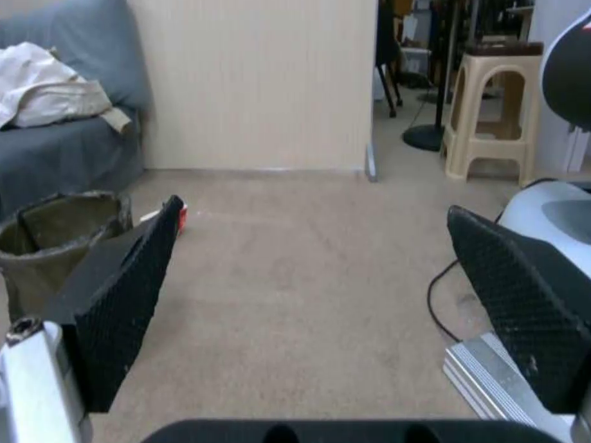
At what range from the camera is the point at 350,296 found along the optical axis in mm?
844

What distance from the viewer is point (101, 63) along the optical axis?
4.519 ft

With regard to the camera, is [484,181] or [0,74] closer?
[0,74]

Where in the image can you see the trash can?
(47,244)

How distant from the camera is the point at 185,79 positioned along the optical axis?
152.1 centimetres

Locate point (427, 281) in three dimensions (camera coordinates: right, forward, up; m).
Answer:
(0.366, 0.873, -0.125)

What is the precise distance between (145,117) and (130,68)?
0.212 metres

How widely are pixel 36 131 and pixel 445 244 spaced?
1457 mm

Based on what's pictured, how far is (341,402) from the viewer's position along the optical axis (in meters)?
0.602

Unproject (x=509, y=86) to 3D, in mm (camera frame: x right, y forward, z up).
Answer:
(908, 1336, 429)

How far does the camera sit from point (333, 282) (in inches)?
35.16

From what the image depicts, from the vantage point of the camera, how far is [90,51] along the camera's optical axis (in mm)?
1366

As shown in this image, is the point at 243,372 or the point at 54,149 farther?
the point at 54,149

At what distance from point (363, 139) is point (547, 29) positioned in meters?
0.932

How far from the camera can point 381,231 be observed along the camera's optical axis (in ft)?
3.605

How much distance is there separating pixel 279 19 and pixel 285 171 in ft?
1.719

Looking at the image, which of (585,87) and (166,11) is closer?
(585,87)

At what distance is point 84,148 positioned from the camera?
119.5 cm
